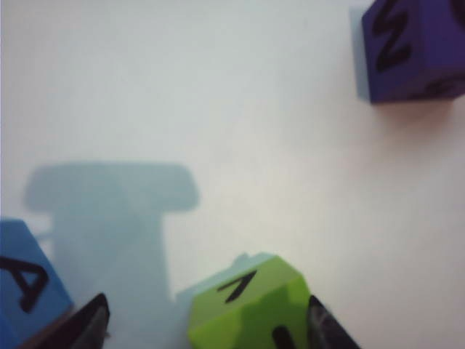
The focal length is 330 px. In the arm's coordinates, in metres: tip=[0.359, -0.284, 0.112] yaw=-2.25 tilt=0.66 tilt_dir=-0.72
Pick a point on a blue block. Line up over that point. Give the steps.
Blue block: pixel (34, 298)
Where the gripper would land: (215, 270)
Offset right in the image: about -0.076 m
Offset up in the image: about -0.009 m
Image right, in the arm's axes = (cos(yaw), sin(yaw)) = (cos(-2.25), sin(-2.25)) = (-0.628, -0.778)
Image up, in the arm's axes = (-sin(yaw), cos(yaw)) = (0.778, -0.628)
Move = offset right * image right + offset up * image up = -0.076 * (-0.628, -0.778) + (-0.009) * (0.778, -0.628) = (0.041, 0.065) m
New position = tip + move = (0.359, -0.284) + (0.041, 0.065) = (0.400, -0.219) m
Length of the move = sqrt(0.041^2 + 0.065^2) = 0.077 m
Lined up already (within 0.02 m)? 0.077 >= 0.02, so no
